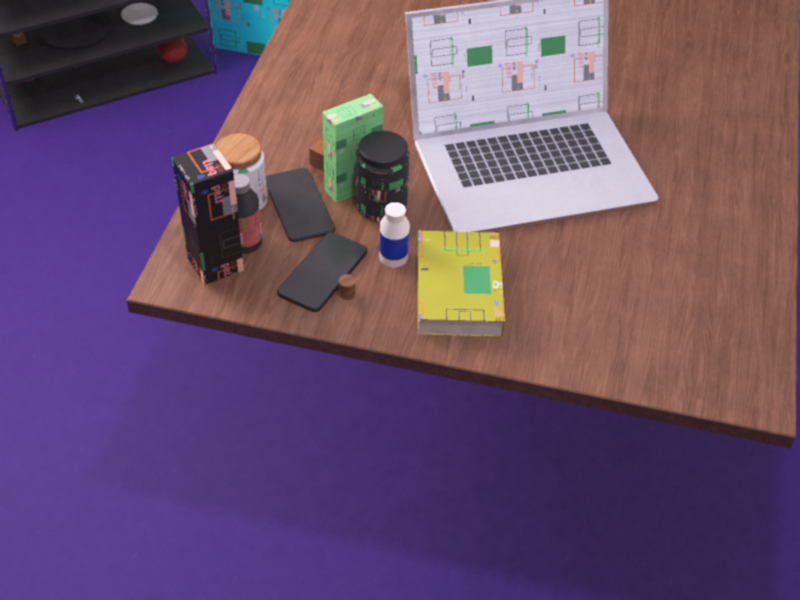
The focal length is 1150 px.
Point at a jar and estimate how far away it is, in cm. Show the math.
Position in the image: (381, 173)
Edge pixels: (356, 176), (408, 176)
Size in pixels = 408 - 356 = 52 px
Actual size: about 8.1 cm
Depth = focal length * actual size / size in pixels = 1150 * 8.1 / 52 = 179.1 cm
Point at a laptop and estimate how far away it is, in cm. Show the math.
Position in the image: (518, 113)
Edge pixels: (413, 127), (606, 95)
Size in pixels = sqrt((606 - 413)^2 + (127 - 95)^2) = 196 px
Actual size: about 35.2 cm
Depth = focal length * actual size / size in pixels = 1150 * 35.2 / 196 = 206.5 cm
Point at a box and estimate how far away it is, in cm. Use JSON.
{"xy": [346, 142], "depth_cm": 179.6}
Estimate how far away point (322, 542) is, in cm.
223.1
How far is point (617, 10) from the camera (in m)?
2.278
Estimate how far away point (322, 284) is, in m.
1.743
